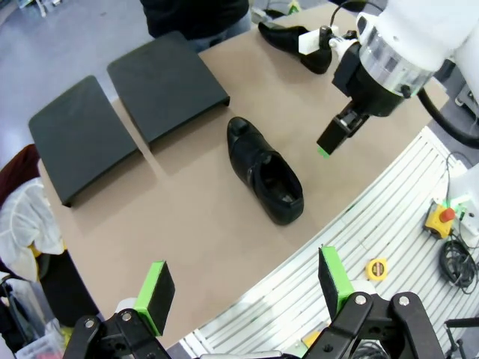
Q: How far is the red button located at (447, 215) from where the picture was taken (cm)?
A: Depth: 60.2 centimetres.
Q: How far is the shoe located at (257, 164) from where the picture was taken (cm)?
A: Depth: 51.5 centimetres.
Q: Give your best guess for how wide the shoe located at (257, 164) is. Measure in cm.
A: Probably around 9.4 centimetres.
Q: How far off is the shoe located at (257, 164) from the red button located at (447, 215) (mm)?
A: My estimate is 570 millimetres.
